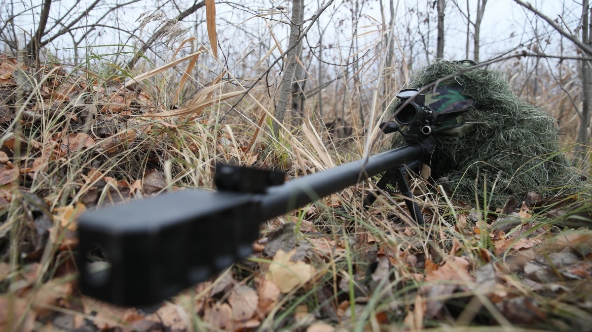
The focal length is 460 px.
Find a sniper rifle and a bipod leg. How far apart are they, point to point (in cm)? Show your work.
Sniper rifle: at (227, 215), depth ≈ 62.9 cm
Bipod leg: at (407, 193), depth ≈ 111.1 cm
Offset in the image plane ≈ 36.1 cm
Depth offset = 111.1 - 62.9 = 48.2 cm
Distance = √(offset in the image plane² + depth offset²) = √(36.1² + 48.2²) = 60.2 cm
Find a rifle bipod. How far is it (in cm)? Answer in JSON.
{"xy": [402, 187], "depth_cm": 113.2}
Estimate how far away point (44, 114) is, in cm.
106.8
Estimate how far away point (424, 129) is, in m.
1.273
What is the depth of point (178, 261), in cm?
58.4
